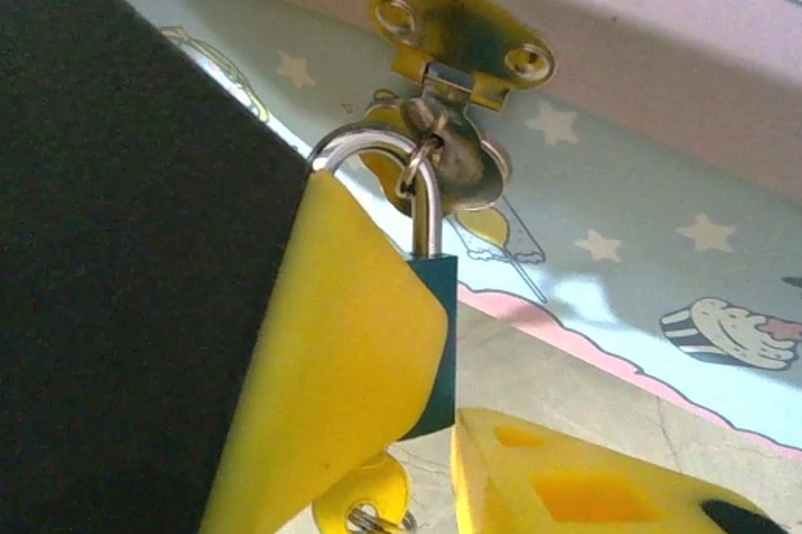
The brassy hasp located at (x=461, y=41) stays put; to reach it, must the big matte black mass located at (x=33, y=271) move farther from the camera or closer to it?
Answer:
farther
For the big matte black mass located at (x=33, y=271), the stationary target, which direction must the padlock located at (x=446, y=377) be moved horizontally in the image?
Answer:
left
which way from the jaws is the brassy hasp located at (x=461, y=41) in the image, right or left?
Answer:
right
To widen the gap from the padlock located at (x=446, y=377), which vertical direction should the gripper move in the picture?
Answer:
down
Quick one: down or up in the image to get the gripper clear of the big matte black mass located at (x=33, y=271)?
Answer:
down
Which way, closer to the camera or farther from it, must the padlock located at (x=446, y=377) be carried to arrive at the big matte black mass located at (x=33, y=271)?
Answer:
closer
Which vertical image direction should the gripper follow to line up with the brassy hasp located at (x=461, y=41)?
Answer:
up
